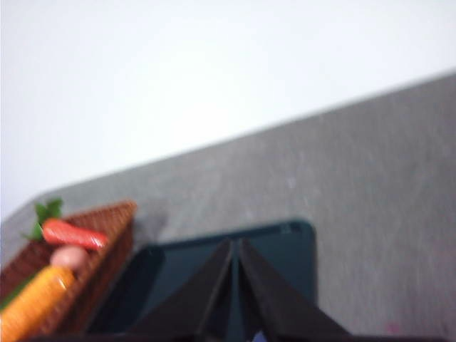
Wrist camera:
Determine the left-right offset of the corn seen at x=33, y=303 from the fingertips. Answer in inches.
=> 9.8 in to the left
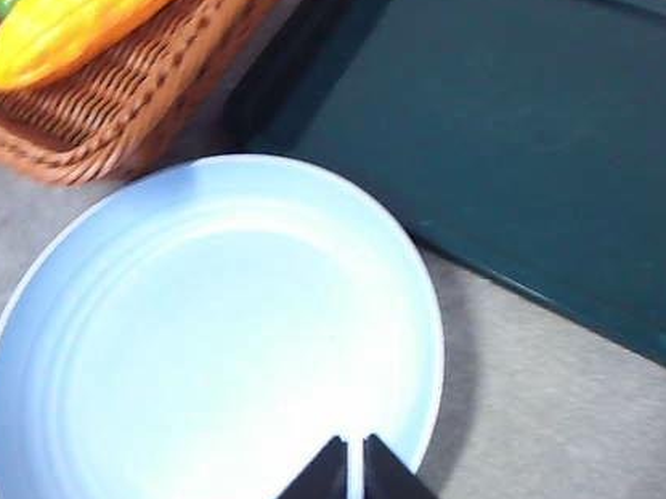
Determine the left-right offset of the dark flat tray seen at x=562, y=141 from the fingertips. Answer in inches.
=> 3.7 in to the right
